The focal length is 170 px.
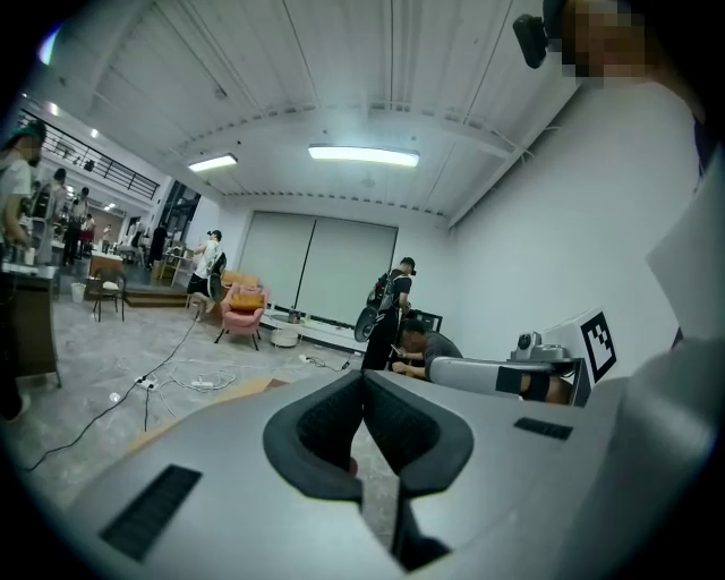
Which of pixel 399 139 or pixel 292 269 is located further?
pixel 292 269

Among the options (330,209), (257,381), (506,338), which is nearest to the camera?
(257,381)

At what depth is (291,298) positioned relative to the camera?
362.5cm

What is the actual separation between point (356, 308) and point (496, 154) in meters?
3.25

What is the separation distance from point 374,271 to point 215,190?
4735mm

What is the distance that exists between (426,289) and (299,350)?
2510 mm

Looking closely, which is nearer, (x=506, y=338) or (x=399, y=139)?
(x=506, y=338)

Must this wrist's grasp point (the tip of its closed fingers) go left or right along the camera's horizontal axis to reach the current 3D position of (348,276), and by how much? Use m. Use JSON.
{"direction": "left", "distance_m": 0.258}

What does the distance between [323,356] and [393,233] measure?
9.048 feet

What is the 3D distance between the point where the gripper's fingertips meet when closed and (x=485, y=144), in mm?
2215

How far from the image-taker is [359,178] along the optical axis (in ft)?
8.61

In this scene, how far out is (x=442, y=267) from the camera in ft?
10.15

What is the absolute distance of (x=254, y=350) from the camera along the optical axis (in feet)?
7.36

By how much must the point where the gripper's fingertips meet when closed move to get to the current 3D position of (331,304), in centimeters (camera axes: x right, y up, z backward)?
(-61.1, -34.9, -341.9)

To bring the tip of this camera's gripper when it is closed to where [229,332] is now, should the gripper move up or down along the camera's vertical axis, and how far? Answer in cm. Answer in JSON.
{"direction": "down", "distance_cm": 78.1}

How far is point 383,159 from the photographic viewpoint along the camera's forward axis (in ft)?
5.41

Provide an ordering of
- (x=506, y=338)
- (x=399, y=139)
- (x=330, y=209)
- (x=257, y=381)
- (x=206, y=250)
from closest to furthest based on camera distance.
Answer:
1. (x=257, y=381)
2. (x=506, y=338)
3. (x=399, y=139)
4. (x=206, y=250)
5. (x=330, y=209)

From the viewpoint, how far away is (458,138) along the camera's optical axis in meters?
1.29

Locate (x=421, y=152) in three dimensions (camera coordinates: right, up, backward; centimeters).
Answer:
(76.3, 164.6, -176.4)

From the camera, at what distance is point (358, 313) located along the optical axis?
3.45 m

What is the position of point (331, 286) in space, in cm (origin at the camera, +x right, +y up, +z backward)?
(-60.7, -2.5, -356.5)

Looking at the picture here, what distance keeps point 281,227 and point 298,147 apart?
6.991 ft

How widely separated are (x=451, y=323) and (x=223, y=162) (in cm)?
438.2

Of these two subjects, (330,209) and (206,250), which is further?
(330,209)

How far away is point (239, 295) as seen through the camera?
248.9 centimetres

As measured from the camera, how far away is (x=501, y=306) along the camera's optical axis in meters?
1.45

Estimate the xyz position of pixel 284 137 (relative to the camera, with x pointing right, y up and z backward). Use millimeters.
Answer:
(-1042, 2038, -1839)
